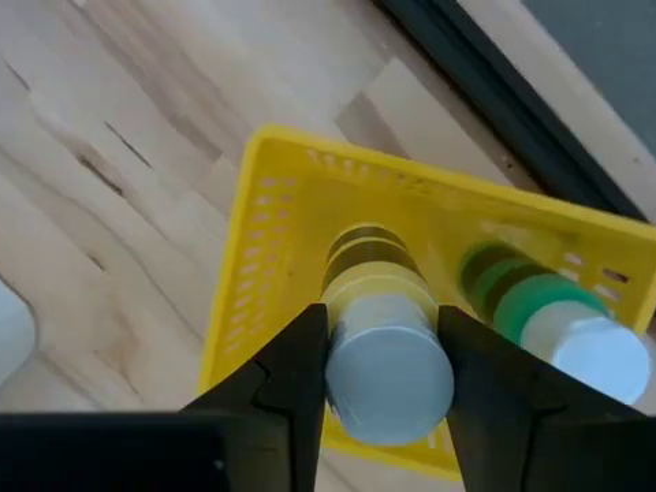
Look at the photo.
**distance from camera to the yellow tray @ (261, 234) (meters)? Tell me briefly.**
Somewhere near 0.182 m.

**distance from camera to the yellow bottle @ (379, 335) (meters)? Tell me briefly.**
Somewhere near 0.085 m.

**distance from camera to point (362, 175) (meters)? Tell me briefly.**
Somewhere near 0.194 m.

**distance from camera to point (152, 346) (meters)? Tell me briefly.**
Somewhere near 0.235 m.

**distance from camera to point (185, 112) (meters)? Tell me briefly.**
Somewhere near 0.212 m.

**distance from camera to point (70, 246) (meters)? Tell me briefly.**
Somewhere near 0.229 m.

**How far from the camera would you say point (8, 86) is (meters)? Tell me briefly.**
That's 0.217 m.

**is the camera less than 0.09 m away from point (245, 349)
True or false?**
false

